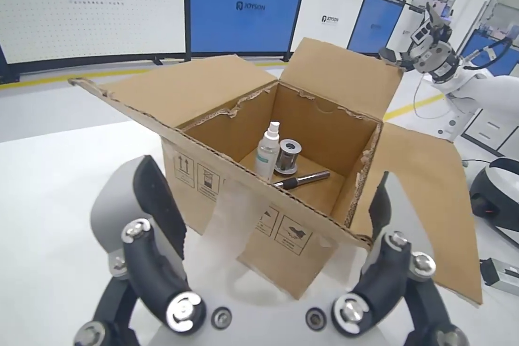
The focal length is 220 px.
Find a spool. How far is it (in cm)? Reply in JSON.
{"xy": [289, 155], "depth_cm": 46.0}
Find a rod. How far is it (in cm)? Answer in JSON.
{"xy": [301, 180], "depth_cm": 47.4}
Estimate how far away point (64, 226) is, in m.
0.320
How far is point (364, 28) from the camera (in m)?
4.044
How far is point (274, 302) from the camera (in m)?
0.305
